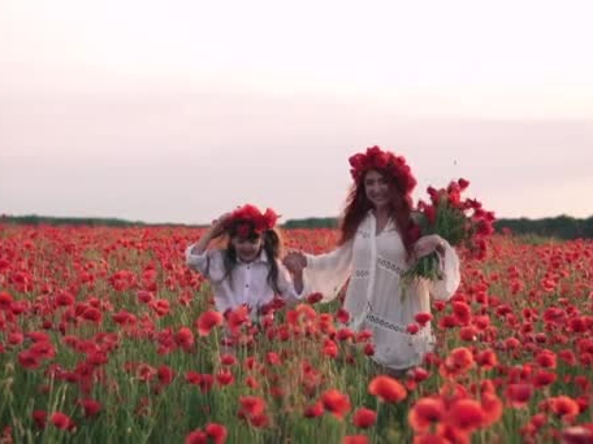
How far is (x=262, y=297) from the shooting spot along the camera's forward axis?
591cm

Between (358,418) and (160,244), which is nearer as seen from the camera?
(358,418)

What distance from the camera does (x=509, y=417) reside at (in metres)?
3.78

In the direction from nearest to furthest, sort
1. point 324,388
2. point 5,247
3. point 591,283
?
point 324,388
point 591,283
point 5,247

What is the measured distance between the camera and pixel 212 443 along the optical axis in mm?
3892

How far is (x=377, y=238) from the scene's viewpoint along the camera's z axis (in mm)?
5825

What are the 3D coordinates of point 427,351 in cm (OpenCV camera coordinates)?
(85, 85, 572)

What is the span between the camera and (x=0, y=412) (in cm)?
390

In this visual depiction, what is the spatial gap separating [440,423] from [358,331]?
10.9 ft

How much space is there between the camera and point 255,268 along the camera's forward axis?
5948 millimetres

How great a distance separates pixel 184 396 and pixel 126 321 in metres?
0.51

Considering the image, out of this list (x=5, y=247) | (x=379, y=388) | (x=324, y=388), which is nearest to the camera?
(x=379, y=388)

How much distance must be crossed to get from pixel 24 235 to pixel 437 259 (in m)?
9.64

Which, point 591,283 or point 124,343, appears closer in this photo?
point 124,343

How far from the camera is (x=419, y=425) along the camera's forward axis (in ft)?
8.02

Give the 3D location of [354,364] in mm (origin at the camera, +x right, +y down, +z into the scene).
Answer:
(350, 862, 5289)

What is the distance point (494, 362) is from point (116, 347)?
84.0 inches

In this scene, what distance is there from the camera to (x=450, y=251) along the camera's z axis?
5.43 metres

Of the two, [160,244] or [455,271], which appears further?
[160,244]

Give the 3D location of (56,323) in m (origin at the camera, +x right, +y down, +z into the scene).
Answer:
(-1.64, 0.70, 5.93)

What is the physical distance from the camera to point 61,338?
208 inches

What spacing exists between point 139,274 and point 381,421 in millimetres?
5298

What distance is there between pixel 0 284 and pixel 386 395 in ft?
18.7
